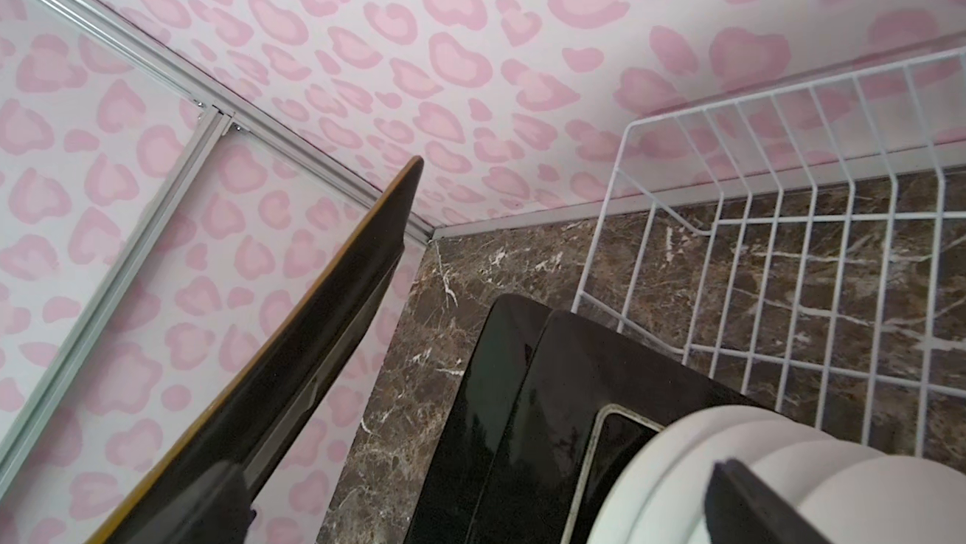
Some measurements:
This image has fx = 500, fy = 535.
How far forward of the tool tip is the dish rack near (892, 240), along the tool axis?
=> About 25.8 cm, forward only.
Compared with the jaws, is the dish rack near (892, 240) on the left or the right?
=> Pretty sure it's right.
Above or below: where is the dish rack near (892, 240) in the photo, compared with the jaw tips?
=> The dish rack near (892, 240) appears above the jaw tips in the photo.
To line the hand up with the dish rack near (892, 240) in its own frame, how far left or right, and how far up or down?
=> Go 30.9 cm right and 9.6 cm down.
